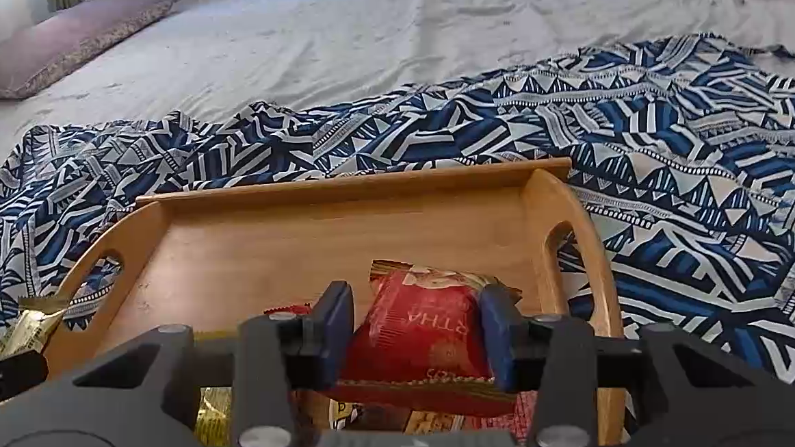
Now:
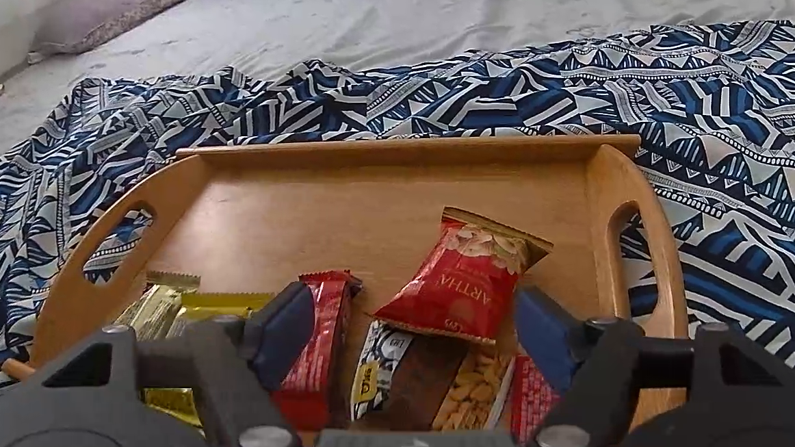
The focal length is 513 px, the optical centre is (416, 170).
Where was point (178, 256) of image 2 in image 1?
[148, 302]
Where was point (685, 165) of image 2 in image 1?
[615, 181]
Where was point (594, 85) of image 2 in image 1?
[526, 111]
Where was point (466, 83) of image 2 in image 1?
[405, 118]
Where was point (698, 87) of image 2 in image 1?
[625, 106]
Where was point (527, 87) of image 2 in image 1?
[463, 117]
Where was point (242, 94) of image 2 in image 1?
[191, 138]
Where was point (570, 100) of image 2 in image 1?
[504, 128]
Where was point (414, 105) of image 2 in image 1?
[358, 142]
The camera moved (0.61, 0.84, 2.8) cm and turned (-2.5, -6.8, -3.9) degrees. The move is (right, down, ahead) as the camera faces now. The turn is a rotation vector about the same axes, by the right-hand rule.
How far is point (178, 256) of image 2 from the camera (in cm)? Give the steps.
Match in image 1: (148, 302)
Lens distortion: too large to triangulate
Depth ≈ 32.5 cm
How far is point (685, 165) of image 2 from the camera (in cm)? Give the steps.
Match in image 1: (615, 181)
Lens distortion: too large to triangulate
Depth ≈ 32.6 cm
